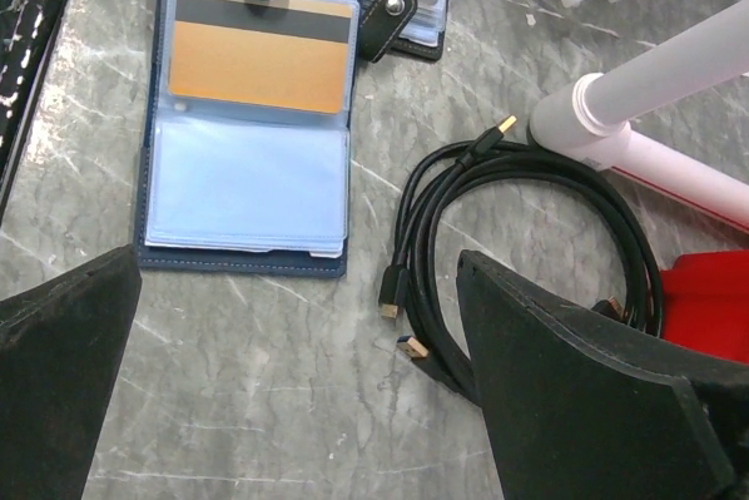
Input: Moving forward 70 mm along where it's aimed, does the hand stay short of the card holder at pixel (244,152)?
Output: Yes
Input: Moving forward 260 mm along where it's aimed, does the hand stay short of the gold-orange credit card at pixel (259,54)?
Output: No
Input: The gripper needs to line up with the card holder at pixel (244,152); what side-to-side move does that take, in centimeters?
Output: 2.9 cm left
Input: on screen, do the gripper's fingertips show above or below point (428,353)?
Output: Above
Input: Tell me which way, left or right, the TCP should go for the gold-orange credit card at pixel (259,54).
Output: Left
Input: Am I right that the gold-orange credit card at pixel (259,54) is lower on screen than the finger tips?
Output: No
